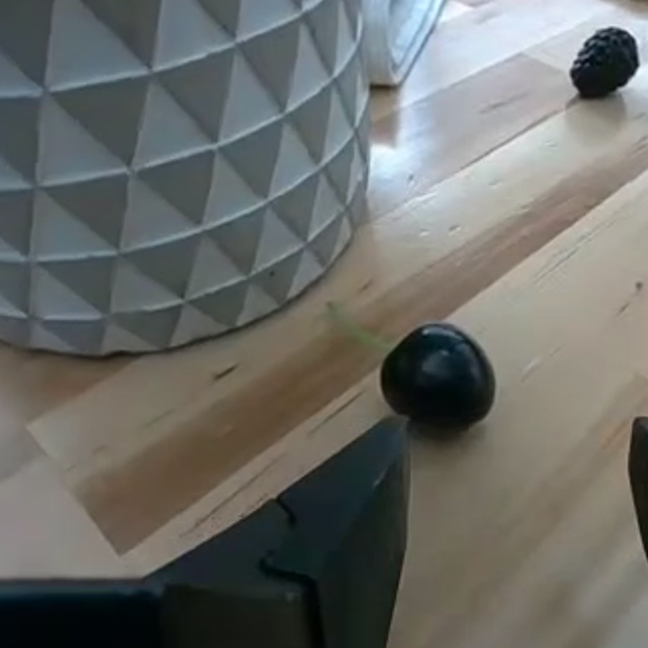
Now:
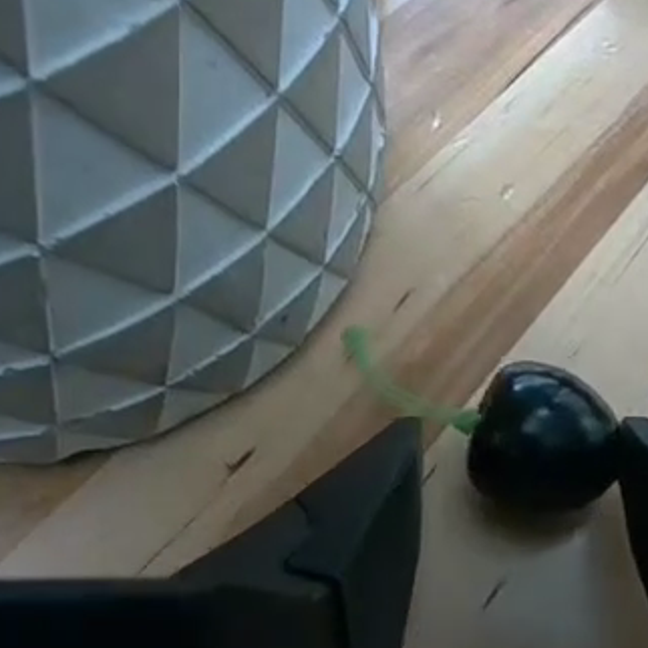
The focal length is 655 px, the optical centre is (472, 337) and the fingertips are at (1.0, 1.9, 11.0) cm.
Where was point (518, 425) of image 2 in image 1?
[422, 357]
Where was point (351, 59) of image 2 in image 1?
[339, 108]
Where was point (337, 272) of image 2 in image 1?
[316, 254]
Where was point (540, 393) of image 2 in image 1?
[444, 339]
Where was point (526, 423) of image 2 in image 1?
[429, 357]
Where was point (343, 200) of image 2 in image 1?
[324, 200]
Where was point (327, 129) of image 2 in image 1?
[316, 147]
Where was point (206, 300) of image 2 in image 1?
[221, 238]
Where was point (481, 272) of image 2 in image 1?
[425, 276]
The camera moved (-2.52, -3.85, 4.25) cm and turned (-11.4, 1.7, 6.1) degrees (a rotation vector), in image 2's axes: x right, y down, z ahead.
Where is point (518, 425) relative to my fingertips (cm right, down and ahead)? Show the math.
Match in image 1: (422, 357)
Lens distortion: small
Without the rotation = (422, 357) rotated by (11.4, -1.7, -6.1) degrees = (397, 232)
Shift in y = 232 - 425 = -193 px
Pixels from centre = 232 - 337 = -105 px
Depth = (focal length * move down - pixels from centre * move ahead) / shift = (655 * (-3.85) - (-105) * 4.25) / (-193) = (-2521.75 - (-446.25)) / (-193) = -2075.5 / (-193) = 10.8 cm
Right of the camera = (x - centre x) * depth / focal length = (518 - 472) * 10.8 / 655 = 0.8 cm
Down from the camera = (y - centre y) * depth / focal length = (425 - 337) * 10.8 / 655 = 1.5 cm
From the fingertips = (right, down, depth) - fingertips = (0.8, 1.5, 10.8) - (1.0, 1.9, 11.0) = (-0.2, -0.4, -0.2) cm
If I closed now, would that point be between the fingertips? yes
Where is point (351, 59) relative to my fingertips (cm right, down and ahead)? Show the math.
Match in image 1: (339, 108)
Lens distortion: small
Without the rotation = (339, 108) rotated by (11.4, -1.7, -6.1) degrees = (271, -35)
Shift in y = -35 - 59 = -94 px
Pixels from centre = -35 - 337 = -372 px
Depth = (focal length * move down - pixels from centre * move ahead) / shift = (655 * (-3.85) - (-372) * 4.25) / (-94) = (-2521.75 - (-1581)) / (-94) = -940.75 / (-94) = 10.0 cm
Right of the camera = (x - centre x) * depth / focal length = (351 - 472) * 10.0 / 655 = -1.8 cm
Down from the camera = (y - centre y) * depth / focal length = (59 - 337) * 10.0 / 655 = -4.2 cm
From the fingertips = (right, down, depth) - fingertips = (-1.8, -4.2, 10.0) - (1.0, 1.9, 11.0) = (-2.8, -6.1, -1.0) cm
If I closed now, would that point be between the fingertips? no
